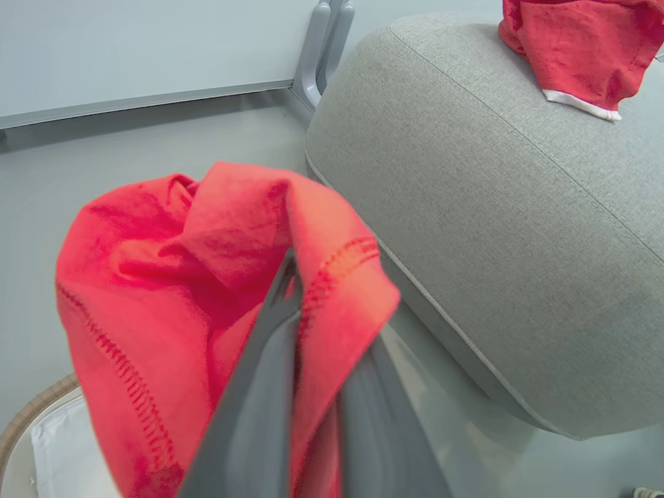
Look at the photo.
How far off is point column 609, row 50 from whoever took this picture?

~33.9 cm

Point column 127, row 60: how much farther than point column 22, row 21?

~11.9 cm

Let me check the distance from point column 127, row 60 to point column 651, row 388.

~75.0 cm

